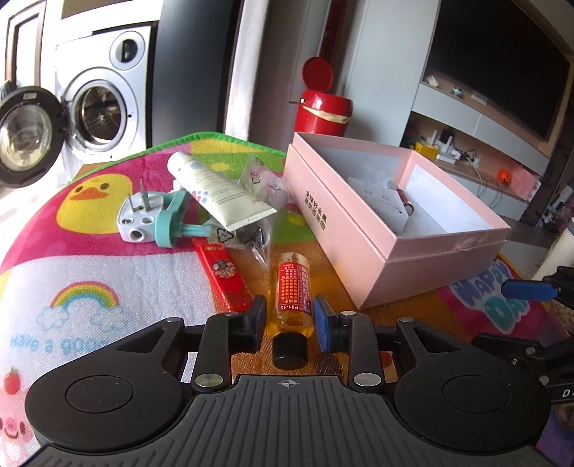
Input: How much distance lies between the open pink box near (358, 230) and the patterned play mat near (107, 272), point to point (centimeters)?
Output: approx 19 centimeters
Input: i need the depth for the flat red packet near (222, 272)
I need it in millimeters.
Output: Looks like 184 millimeters.
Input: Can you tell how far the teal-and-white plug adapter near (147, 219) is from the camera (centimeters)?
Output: Around 20 centimeters.
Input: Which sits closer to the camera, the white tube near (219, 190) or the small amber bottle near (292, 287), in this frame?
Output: Looks like the small amber bottle.
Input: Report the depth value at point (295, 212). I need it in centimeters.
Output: Estimated at 28 centimeters.
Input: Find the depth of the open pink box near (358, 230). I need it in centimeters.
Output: Estimated at 19 centimeters.
